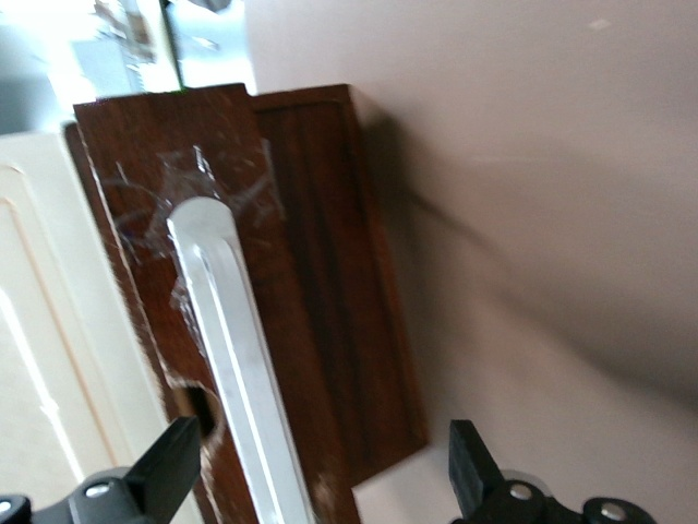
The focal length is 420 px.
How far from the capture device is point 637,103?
0.524 ft

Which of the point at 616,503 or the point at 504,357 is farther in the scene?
the point at 504,357

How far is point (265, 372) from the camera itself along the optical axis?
0.693 feet

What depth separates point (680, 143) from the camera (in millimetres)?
151

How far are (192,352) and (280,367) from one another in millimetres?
51

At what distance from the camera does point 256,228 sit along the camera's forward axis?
0.227 meters

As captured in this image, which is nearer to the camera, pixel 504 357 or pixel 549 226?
pixel 549 226

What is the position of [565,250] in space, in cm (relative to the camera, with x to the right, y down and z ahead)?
(10.7, -0.9, 21.1)

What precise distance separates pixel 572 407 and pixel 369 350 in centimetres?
18.7

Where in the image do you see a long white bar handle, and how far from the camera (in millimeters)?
(235, 349), 203 millimeters

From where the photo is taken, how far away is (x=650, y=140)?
0.159 m

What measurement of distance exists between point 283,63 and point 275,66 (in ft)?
0.096

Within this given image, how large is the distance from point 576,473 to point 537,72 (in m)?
0.227

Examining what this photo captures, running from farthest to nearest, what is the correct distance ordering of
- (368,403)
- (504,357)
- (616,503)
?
1. (368,403)
2. (504,357)
3. (616,503)

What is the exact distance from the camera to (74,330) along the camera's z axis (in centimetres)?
28.9

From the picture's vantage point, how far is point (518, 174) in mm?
222

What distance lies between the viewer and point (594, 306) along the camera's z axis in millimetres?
205

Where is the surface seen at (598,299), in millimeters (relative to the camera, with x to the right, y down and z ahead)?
(118, 15, 202)
